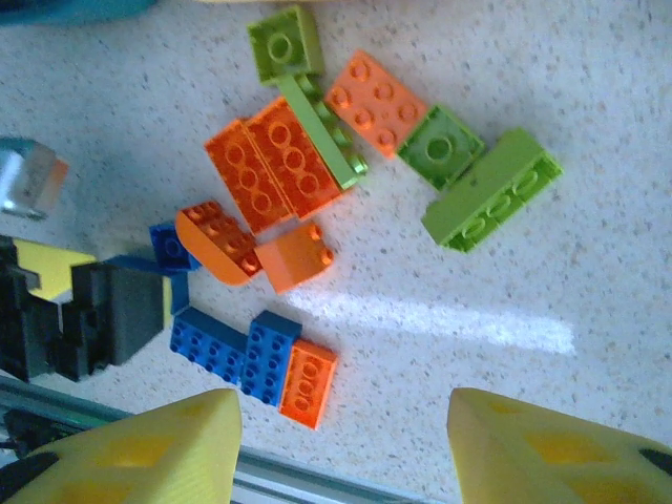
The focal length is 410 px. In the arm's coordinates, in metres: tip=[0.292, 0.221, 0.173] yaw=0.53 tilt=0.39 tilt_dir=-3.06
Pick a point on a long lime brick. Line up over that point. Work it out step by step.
Long lime brick: at (509, 175)
Spot straight below the gripper: (439, 238)
Offset right in the picture ≈ 0.033 m
Offset up in the picture ≈ 0.041 m
Picture right, in the arm's axes = (cos(yaw), sin(yaw)) = (cos(0.53), sin(0.53)) = (0.863, 0.506)
Picture up, in the arm's axes = (-sin(yaw), cos(yaw)) = (-0.506, 0.863)
Move = offset right × picture right + offset up × picture up = 0.033 × (0.863, 0.506) + 0.041 × (-0.506, 0.863) = (0.008, 0.052) m
Target = tip + move = (0.292, 0.221) + (0.008, 0.052) = (0.300, 0.273) m
Distance to move = √(0.008² + 0.052²) = 0.053 m
Already lined up (within 0.02 m)? 0.053 ≥ 0.02, so no
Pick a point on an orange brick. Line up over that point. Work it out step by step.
Orange brick: at (368, 97)
Spot straight below the gripper: (439, 238)
Offset right in the picture ≈ -0.037 m
Offset up in the picture ≈ 0.077 m
Picture right, in the arm's axes = (cos(yaw), sin(yaw)) = (cos(0.53), sin(0.53)) = (0.863, 0.506)
Picture up, in the arm's axes = (-sin(yaw), cos(yaw)) = (-0.506, 0.863)
Move = offset right × picture right + offset up × picture up = -0.037 × (0.863, 0.506) + 0.077 × (-0.506, 0.863) = (-0.071, 0.048) m
Target = tip + move = (0.292, 0.221) + (-0.071, 0.048) = (0.221, 0.269) m
Distance to move = √((-0.071)² + 0.048²) = 0.086 m
Already lined up (within 0.02 m)? 0.086 ≥ 0.02, so no
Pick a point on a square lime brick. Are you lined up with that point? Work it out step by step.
Square lime brick: at (284, 39)
Spot straight below the gripper: (439, 238)
Offset right in the picture ≈ -0.082 m
Offset up in the picture ≈ 0.109 m
Picture right, in the arm's axes = (cos(yaw), sin(yaw)) = (cos(0.53), sin(0.53)) = (0.863, 0.506)
Picture up, in the arm's axes = (-sin(yaw), cos(yaw)) = (-0.506, 0.863)
Move = offset right × picture right + offset up × picture up = -0.082 × (0.863, 0.506) + 0.109 × (-0.506, 0.863) = (-0.126, 0.053) m
Target = tip + move = (0.292, 0.221) + (-0.126, 0.053) = (0.166, 0.274) m
Distance to move = √((-0.126)² + 0.053²) = 0.137 m
Lined up (within 0.02 m)? 0.137 ≥ 0.02, so no
